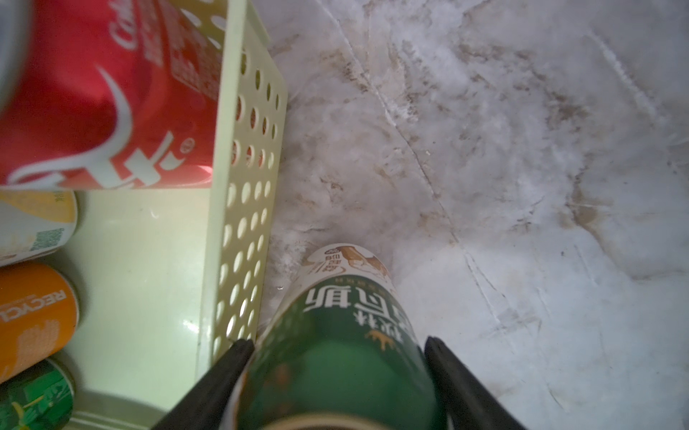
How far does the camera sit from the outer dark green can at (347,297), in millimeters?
82 mm
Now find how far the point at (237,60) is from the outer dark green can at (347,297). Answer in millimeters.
76 mm
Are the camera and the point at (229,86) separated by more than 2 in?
yep
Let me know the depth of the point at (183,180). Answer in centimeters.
9.4 cm
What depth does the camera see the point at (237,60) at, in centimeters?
7.0 cm
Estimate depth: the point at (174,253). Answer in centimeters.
16.6 cm
